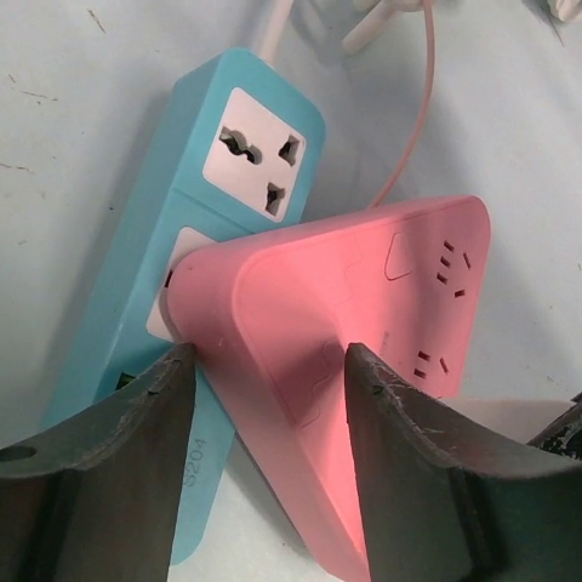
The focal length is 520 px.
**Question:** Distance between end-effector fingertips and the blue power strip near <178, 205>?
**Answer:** About 51 mm.

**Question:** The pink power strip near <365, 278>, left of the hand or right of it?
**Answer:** Right.

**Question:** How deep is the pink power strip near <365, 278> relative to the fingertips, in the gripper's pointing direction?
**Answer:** About 24 mm.

